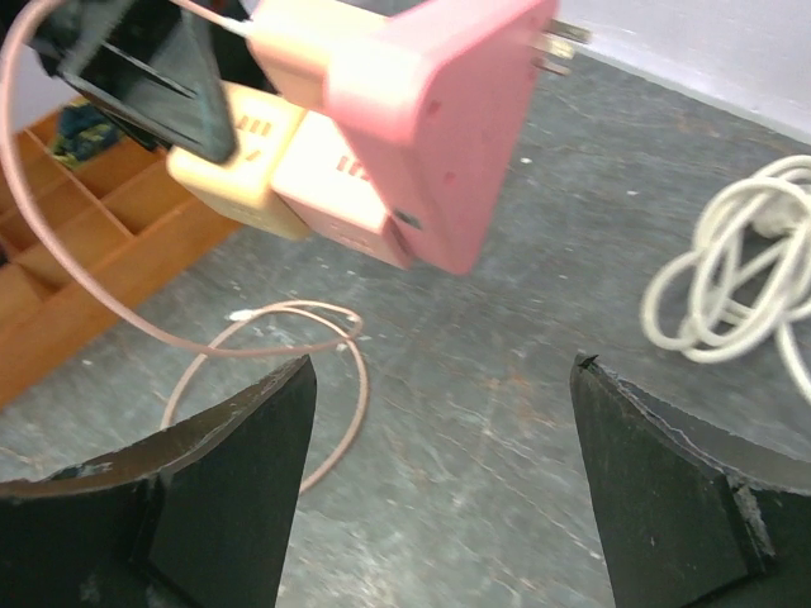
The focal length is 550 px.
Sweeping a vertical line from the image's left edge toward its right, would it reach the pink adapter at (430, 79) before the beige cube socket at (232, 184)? no
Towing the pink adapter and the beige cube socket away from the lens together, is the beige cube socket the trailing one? no
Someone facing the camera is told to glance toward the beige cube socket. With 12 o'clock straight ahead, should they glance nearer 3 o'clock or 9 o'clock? 3 o'clock
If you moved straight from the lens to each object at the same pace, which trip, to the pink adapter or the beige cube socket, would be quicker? the pink adapter
